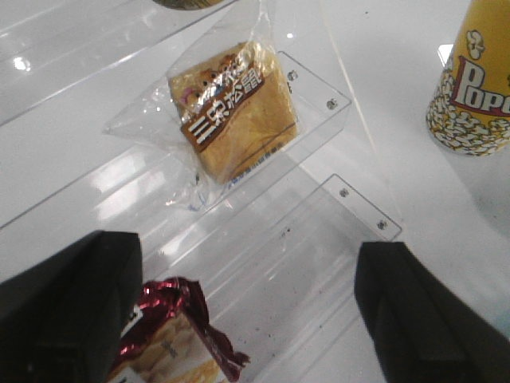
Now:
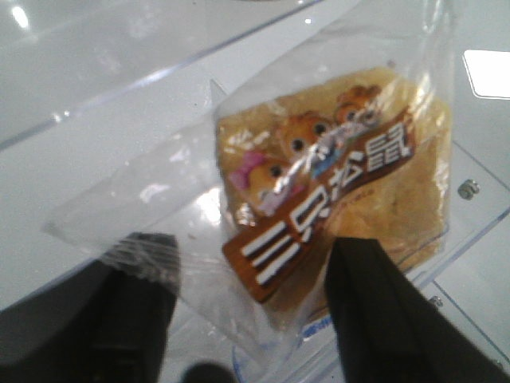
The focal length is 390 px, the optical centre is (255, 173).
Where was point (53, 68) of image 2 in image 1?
[74, 78]
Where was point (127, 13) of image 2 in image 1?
[123, 34]
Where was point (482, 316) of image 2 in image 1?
[380, 201]
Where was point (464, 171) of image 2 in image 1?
[371, 115]
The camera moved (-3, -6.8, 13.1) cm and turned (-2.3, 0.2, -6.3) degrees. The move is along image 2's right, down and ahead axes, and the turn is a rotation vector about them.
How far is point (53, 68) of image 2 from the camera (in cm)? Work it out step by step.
Match in image 1: (74, 78)
Lens distortion: small
With the camera's turn undone = (74, 78) rotated by (2.3, -0.2, 6.3) degrees = (83, 41)
Shift in x = 83 - 53 = 30 px
Pixels from centre = 83 - 255 = -172 px
Depth = (focal length * move right - pixels from centre * move ahead) / shift = (390 * (-3) - (-172) * 13.1) / 30 = (-1170 - (-2253.2)) / 30 = 1083.2 / 30 = 36.1 cm
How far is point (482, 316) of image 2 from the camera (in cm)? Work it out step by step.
Match in image 1: (380, 201)
Lens distortion: small
With the camera's turn undone = (380, 201) rotated by (2.3, -0.2, 6.3) degrees = (375, 199)
Shift in y = 199 - 316 = -117 px
Pixels from centre = 199 - 173 = 26 px
Depth = (focal length * move down - pixels from centre * move ahead) / shift = (390 * (-6.8) - 26 * 13.1) / (-117) = (-2652 - 340.6) / (-117) = -2992.6 / (-117) = 25.6 cm
